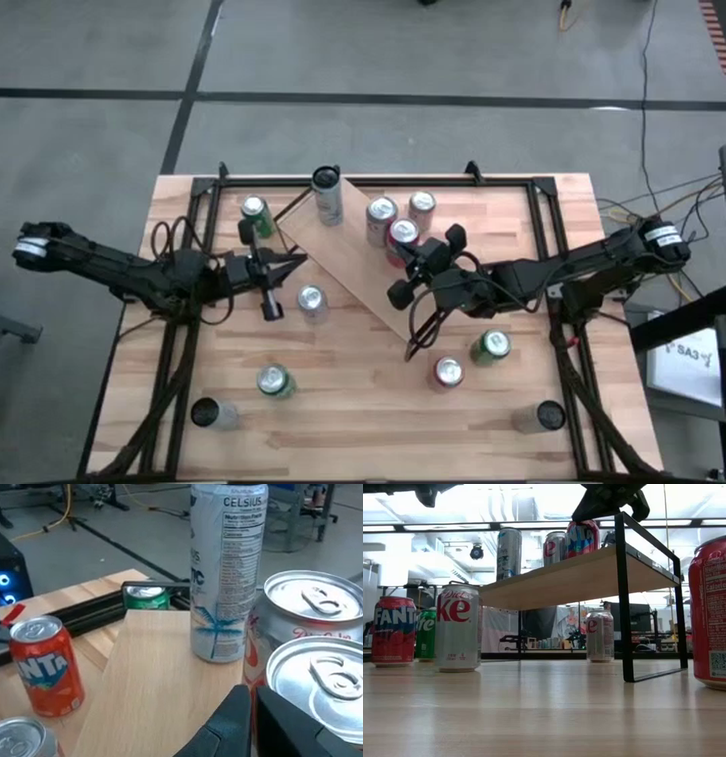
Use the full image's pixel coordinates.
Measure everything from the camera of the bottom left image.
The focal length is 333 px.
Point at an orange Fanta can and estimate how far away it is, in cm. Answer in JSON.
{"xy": [47, 664], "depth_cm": 37.5}
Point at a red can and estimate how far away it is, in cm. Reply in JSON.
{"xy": [342, 700], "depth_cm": 11.9}
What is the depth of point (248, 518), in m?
0.233
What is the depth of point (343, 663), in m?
0.134
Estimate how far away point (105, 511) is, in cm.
405.2
